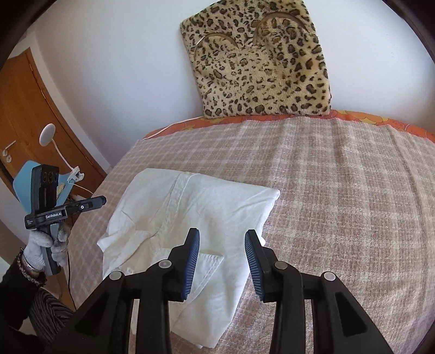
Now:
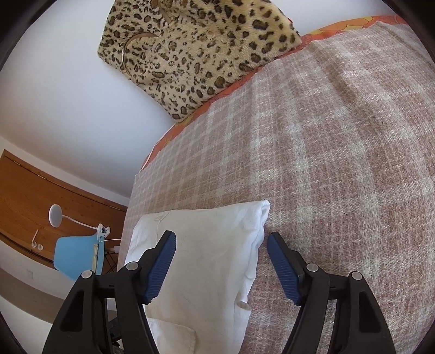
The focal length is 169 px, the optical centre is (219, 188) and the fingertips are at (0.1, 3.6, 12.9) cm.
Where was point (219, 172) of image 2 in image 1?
[243, 167]
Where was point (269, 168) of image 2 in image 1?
[282, 176]
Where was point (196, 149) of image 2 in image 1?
[224, 145]
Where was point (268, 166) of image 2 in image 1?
[282, 175]
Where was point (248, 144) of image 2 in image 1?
[272, 158]
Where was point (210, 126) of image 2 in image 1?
[241, 135]
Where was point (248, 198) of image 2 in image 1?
[265, 186]
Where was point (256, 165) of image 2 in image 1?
[274, 172]
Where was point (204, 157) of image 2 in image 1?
[231, 153]
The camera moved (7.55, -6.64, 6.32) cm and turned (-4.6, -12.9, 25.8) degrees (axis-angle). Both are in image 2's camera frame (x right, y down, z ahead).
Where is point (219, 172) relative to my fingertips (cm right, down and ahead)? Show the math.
Match in image 1: (243, 167)
Lens distortion: small
Corrected for the turn = (243, 167) rotated by (4.6, 12.9, -25.8) degrees = (267, 134)
Shift in x = 267 - 219 = 48 px
Pixels from centre = 267 - 219 = 48 px
Depth = (focal length * move right - pixels from centre * move ahead) / shift = (169 * 7.55 - 48 * 6.32) / 48 = (1275.95 - 303.36) / 48 = 972.59 / 48 = 20.3 cm
Right of the camera = (x - centre x) * depth / focal length = (219 - 219) * 20.3 / 169 = 0.0 cm
Down from the camera = (y - centre y) * depth / focal length = (172 - 188) * 20.3 / 169 = -1.9 cm
Offset = (right, down, depth) - fingertips = (0.0, -1.9, 20.3) - (0.1, 3.6, 12.9) = (-0.1, -5.5, 7.4) cm
Between the fingers? no
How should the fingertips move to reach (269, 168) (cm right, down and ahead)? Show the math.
Match in image 1: (282, 176)
Lens distortion: small
Corrected for the turn = (282, 176) rotated by (4.6, 12.9, -25.8) degrees = (313, 121)
Shift in y = 121 - 168 = -47 px
Pixels from centre = 121 - 188 = -67 px
Depth = (focal length * move down - pixels from centre * move ahead) / shift = (169 * (-6.64) - (-67) * 6.32) / (-47) = (-1122.16 - (-423.44)) / (-47) = -698.72 / (-47) = 14.9 cm
Right of the camera ~ 4.6 cm
Down from the camera ~ -1.8 cm
Offset = (right, down, depth) - fingertips = (4.6, -1.8, 14.9) - (0.1, 3.6, 12.9) = (4.5, -5.4, 2.0) cm
Between the fingers? no
